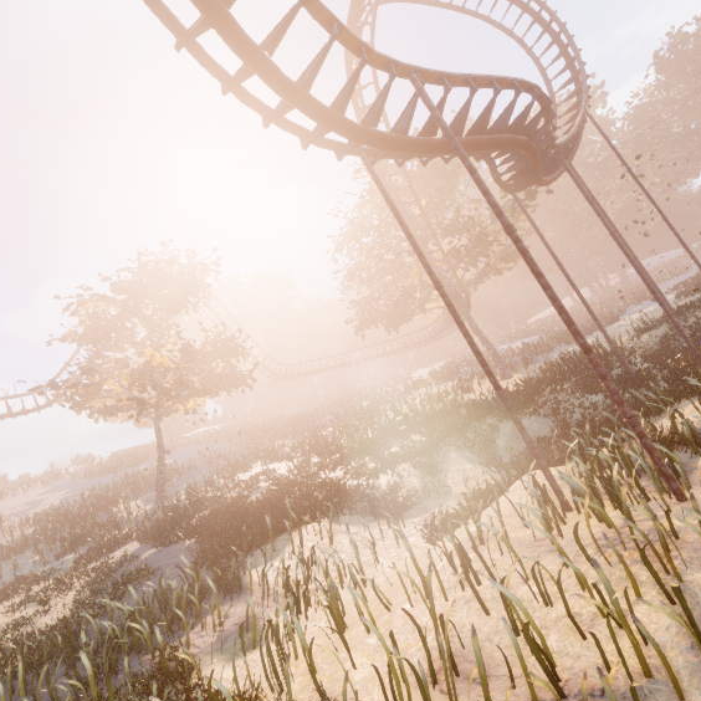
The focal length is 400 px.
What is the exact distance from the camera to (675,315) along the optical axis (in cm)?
2064

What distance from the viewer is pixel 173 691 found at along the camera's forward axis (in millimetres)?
7571

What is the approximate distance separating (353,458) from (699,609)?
59.3 ft

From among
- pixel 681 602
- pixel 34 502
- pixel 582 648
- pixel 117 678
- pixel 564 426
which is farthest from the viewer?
pixel 34 502

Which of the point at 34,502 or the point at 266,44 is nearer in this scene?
the point at 266,44

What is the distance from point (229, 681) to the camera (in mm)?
6980

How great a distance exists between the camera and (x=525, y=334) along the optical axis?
52129 mm

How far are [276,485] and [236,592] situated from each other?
9559 mm

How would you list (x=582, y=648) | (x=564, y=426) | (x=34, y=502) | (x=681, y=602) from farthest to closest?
1. (x=34, y=502)
2. (x=564, y=426)
3. (x=582, y=648)
4. (x=681, y=602)

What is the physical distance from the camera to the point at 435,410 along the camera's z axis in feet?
81.3

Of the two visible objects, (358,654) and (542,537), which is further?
(542,537)

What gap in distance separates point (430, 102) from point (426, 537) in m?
10.8

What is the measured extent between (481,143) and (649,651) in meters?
10.2

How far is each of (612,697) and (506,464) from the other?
11598 mm

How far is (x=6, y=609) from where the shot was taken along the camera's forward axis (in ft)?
53.2

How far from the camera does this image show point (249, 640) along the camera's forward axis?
8752 millimetres

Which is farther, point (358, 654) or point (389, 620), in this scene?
point (389, 620)

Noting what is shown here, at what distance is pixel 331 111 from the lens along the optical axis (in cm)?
753

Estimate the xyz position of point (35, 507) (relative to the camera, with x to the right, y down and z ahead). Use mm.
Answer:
(-28419, 14145, 36029)

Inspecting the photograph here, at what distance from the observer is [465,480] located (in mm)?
13996

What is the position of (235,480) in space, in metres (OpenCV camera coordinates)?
(-7.75, 8.71, 26.95)

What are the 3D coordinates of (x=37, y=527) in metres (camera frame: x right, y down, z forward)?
(-22.80, 12.89, 29.18)

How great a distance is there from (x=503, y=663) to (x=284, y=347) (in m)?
55.6
